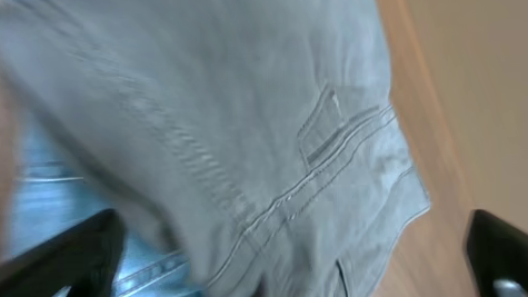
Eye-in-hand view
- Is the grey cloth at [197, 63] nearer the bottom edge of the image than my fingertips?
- no
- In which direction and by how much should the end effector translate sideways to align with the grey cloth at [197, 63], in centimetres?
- left by 6.9 cm
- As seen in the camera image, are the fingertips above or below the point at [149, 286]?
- above
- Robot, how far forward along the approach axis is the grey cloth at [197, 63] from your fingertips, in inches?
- 6.5 in
